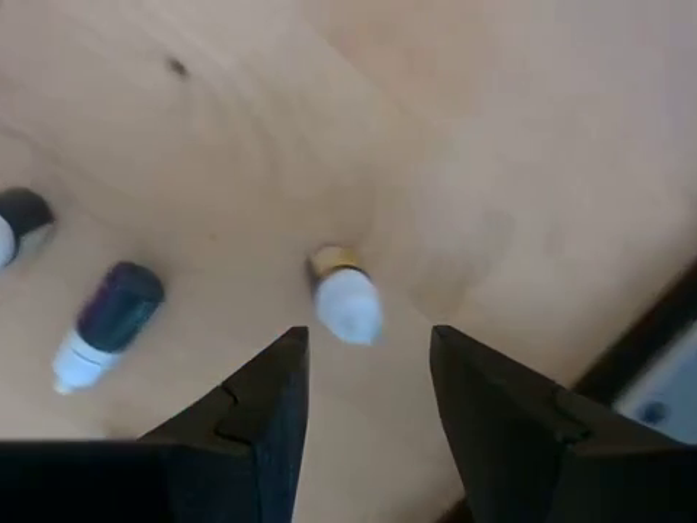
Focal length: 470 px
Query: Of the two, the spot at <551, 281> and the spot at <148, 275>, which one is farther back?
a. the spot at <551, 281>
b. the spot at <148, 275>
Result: a.
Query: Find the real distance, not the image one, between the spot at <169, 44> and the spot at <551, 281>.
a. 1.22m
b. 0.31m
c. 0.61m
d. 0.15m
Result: d.
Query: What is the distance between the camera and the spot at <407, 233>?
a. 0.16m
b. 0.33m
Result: a.
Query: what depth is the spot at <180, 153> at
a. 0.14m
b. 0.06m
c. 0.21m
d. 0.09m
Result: a.
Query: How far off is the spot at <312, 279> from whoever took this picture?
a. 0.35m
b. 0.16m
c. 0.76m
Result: b.
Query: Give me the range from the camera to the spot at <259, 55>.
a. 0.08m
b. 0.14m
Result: b.
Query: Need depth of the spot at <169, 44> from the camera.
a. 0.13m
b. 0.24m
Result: a.
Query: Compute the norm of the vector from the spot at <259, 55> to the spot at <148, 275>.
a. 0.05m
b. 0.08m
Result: b.
